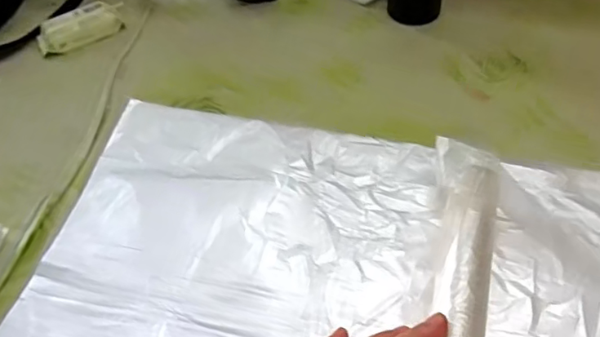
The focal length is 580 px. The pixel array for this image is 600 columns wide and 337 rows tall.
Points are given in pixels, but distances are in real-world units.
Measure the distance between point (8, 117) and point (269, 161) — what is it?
0.289 meters

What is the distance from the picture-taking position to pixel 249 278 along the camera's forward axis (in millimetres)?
468

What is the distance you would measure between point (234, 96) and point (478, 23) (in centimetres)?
29.5

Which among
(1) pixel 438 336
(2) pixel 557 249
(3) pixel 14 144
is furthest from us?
(3) pixel 14 144

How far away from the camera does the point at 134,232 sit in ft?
1.682

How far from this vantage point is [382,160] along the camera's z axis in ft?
1.740

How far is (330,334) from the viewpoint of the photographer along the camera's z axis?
428 millimetres

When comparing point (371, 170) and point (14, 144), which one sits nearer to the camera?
point (371, 170)

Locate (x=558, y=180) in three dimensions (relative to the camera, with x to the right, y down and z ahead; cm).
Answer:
(23.0, 1.1, 50.0)

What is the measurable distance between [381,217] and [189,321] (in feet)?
0.582

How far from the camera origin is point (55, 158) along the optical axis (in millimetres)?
590

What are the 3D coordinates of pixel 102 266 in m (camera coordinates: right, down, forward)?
(-0.164, 0.082, 0.496)

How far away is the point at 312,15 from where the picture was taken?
693mm

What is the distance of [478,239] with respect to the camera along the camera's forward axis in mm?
431

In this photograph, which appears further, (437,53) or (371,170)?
(437,53)

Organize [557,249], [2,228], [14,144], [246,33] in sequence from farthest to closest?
[246,33] → [14,144] → [2,228] → [557,249]

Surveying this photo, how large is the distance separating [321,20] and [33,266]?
401mm

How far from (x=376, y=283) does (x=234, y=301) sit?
11.2cm

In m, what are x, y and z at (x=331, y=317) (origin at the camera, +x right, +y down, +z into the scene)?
(0.025, 0.113, 0.438)

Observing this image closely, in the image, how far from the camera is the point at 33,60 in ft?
2.215

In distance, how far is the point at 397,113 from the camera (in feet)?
1.907

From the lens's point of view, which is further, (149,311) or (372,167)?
(372,167)

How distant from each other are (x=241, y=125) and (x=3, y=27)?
1.195 feet
